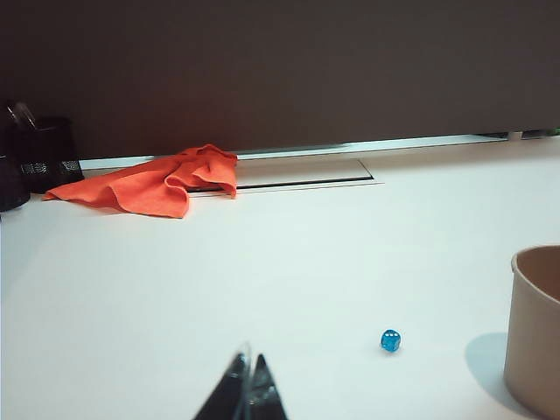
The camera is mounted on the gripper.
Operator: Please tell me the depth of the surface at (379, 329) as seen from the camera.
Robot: Around 13 inches
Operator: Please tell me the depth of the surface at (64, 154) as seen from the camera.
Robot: Around 25 inches
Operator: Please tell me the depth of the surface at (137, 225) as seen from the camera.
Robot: Around 20 inches
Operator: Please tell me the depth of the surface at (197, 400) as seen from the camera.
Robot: Around 11 inches
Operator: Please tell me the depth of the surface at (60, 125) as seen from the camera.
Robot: Around 24 inches
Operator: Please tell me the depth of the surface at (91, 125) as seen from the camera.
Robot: Around 26 inches
